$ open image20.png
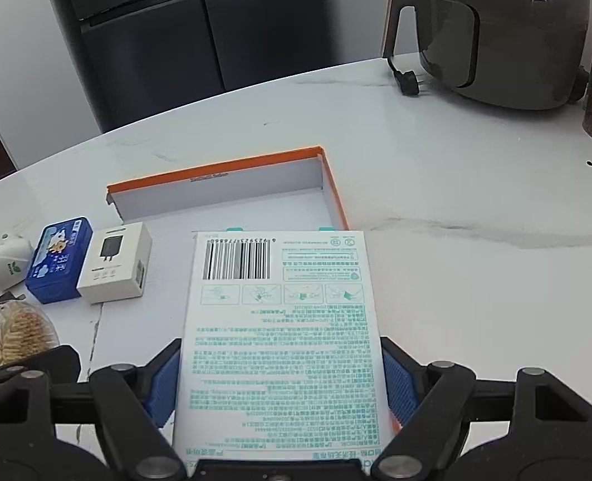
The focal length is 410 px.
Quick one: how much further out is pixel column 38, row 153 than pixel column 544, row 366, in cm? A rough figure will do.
96
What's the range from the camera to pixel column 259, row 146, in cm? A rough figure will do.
51
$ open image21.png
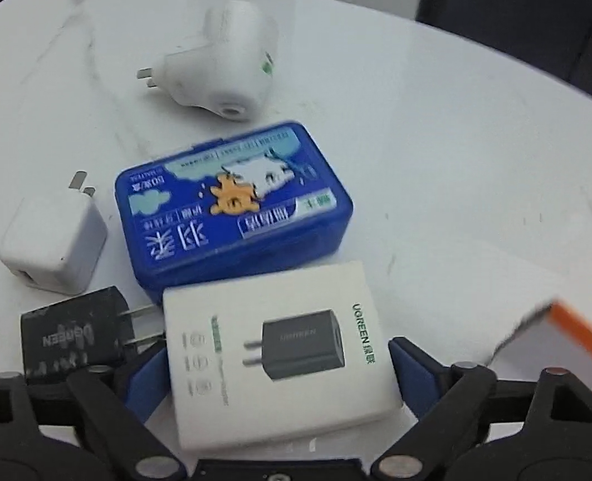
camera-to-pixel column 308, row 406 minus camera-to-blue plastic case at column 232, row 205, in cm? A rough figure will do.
-3
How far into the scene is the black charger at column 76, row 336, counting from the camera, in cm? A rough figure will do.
14
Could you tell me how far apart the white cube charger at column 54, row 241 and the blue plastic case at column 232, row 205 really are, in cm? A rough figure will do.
8
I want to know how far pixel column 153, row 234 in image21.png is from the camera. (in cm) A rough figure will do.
15
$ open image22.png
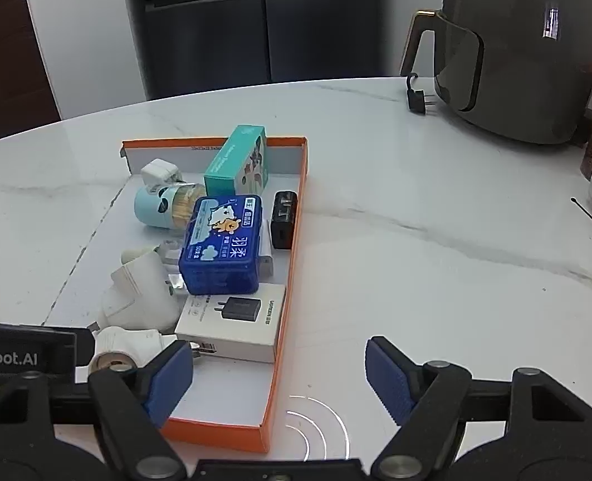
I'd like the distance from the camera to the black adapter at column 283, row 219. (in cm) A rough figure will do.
37
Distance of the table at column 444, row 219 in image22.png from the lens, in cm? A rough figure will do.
42
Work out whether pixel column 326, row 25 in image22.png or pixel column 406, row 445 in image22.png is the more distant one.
pixel column 326, row 25 in image22.png
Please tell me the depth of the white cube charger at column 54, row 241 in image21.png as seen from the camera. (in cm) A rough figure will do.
15
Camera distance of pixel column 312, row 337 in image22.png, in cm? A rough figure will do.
32
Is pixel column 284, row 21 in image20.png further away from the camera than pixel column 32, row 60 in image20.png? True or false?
true
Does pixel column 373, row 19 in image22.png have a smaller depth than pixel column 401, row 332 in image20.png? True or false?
false
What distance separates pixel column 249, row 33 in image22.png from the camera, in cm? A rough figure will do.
132
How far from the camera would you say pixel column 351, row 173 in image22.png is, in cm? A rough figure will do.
49
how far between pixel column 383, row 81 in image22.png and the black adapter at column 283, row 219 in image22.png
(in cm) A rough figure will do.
47
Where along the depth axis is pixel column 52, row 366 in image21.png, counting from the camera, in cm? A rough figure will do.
13
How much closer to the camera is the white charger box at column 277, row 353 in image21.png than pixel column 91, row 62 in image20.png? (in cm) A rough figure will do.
102
